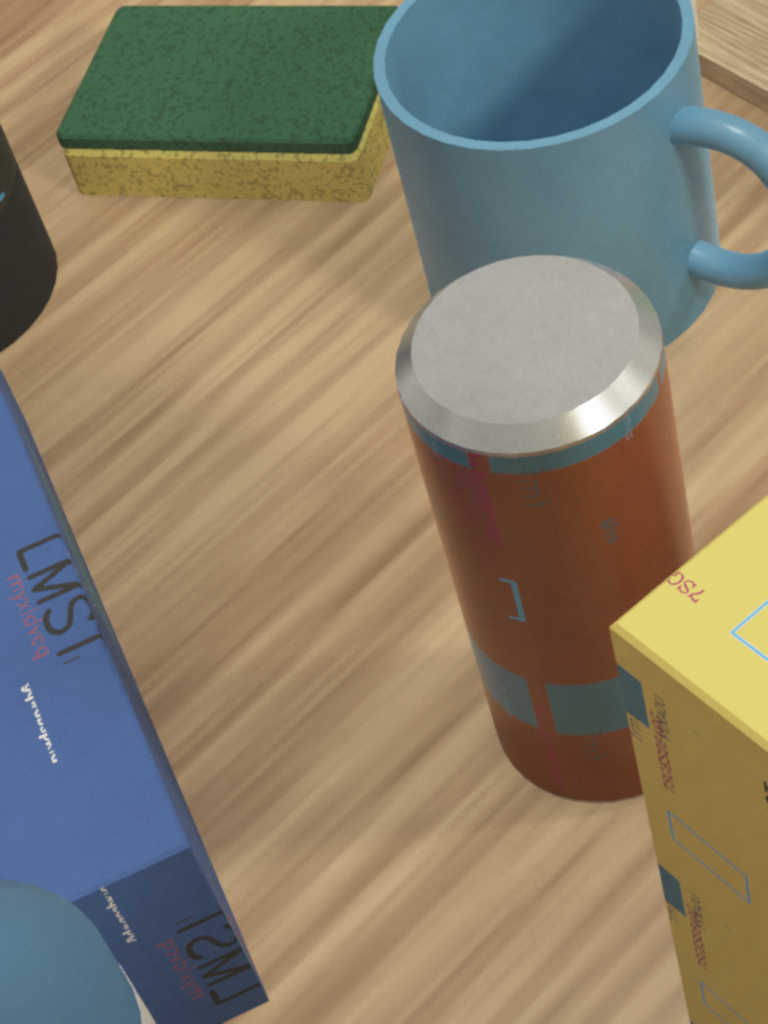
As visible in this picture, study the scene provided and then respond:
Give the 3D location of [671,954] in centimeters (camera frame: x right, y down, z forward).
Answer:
(6.4, 9.8, 48.4)

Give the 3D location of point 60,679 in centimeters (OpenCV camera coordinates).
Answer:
(-7.1, 3.7, 47.7)

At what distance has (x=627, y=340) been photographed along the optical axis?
420 millimetres

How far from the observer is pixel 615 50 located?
0.606m

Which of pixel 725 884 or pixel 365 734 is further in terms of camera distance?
pixel 365 734

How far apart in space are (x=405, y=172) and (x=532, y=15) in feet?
0.221

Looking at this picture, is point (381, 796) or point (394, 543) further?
point (394, 543)

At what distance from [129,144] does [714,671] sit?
432 mm

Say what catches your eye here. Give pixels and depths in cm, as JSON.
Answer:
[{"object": "sponge", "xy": [231, 104], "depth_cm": 66.2}]

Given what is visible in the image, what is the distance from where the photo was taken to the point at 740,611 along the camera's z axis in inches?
10.83

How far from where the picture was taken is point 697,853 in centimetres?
30.6

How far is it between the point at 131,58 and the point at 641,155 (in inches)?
8.16

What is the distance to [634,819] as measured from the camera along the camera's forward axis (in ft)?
1.666

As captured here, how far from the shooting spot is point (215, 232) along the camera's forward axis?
0.667 m

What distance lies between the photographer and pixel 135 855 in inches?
17.50

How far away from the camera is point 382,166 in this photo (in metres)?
0.671

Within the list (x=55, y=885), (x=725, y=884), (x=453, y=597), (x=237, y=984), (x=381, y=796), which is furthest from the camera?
(x=453, y=597)

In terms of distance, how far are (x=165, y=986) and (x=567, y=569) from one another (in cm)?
13.0
